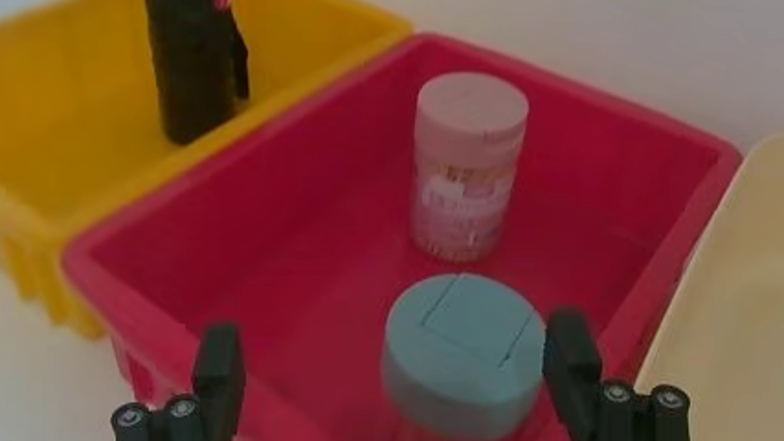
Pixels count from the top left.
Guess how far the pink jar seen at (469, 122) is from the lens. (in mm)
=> 308 mm.
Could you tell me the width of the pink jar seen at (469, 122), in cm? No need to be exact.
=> 5 cm.
